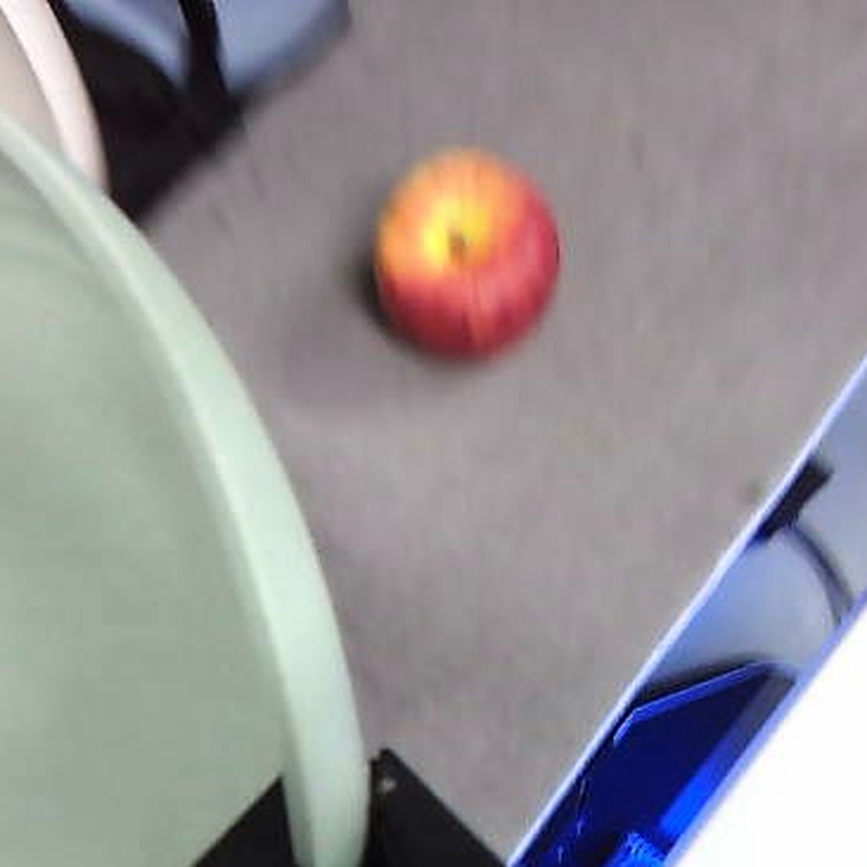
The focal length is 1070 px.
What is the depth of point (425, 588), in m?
0.419
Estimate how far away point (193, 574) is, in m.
0.143
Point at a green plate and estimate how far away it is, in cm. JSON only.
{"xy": [22, 640], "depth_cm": 17.7}
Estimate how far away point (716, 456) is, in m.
0.431
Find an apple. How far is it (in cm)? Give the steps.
Pixel: (467, 247)
Edges: (377, 253), (557, 253)
Size in the image = 557 - 377 = 180 px
Physical size ≈ 6.8 cm
Depth = focal length * physical size / size in the image = 1070 * 6.8 / 180 = 40.4 cm
